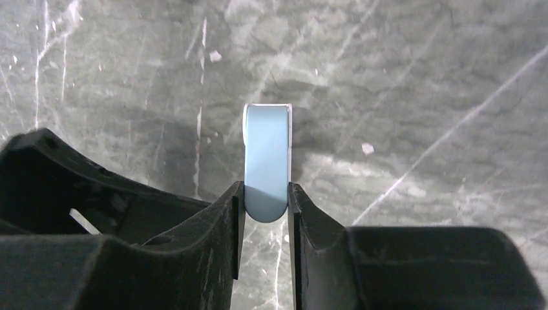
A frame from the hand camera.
(1) Q: distance between the spot at (x=382, y=152) and the stapler at (x=265, y=152)? Tell me briefly.
Solution: They're about 2.9in apart.
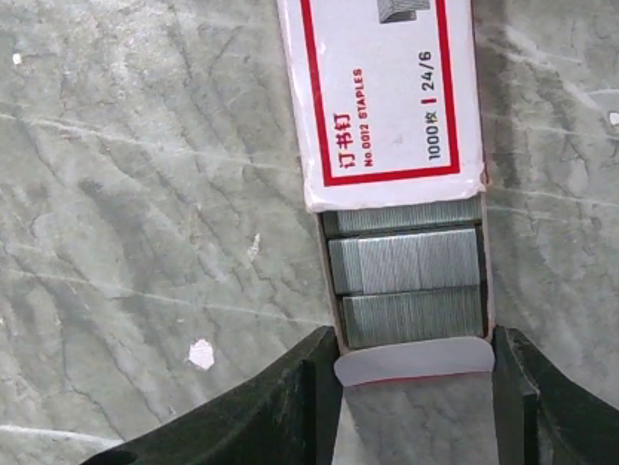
(2) Q: distance between the spot at (x=159, y=217) and the sleeve at (x=389, y=55)? Tell me briefly.
Solution: They're about 2.6in apart.
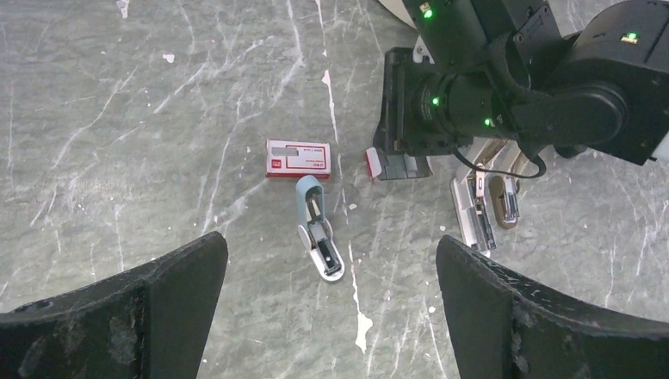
(3) Q: distance between the red-and-white staple box at (x=298, y=157) and the spot at (x=381, y=7)? Tell me briefly.
Solution: They're about 10.7in apart.
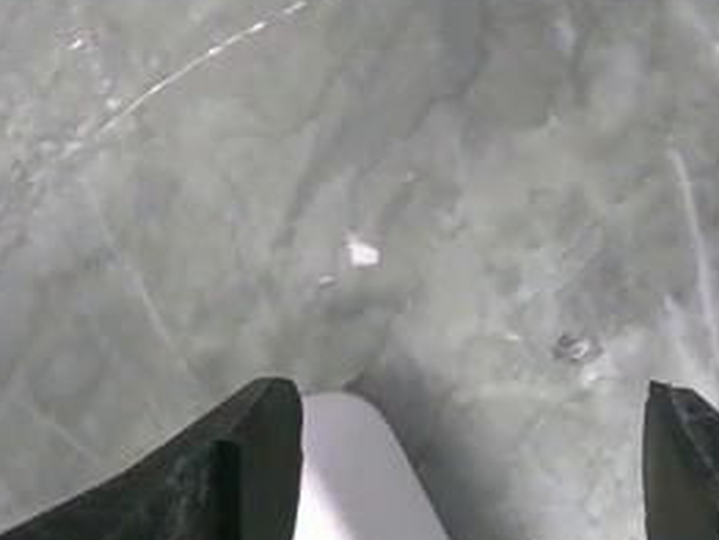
(4) Q: distance between the spot at (x=224, y=202) and the spot at (x=249, y=340)? Tell me briefly.
Solution: They're about 0.9in apart.
